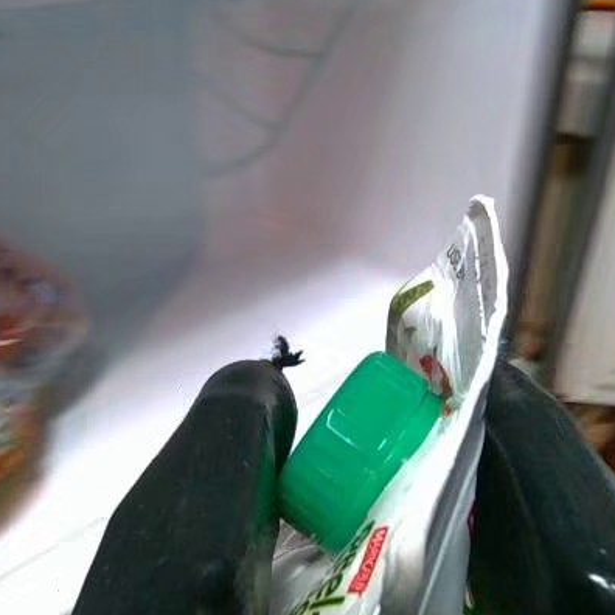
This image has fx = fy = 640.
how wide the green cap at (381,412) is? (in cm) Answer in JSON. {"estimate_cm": 1.2}
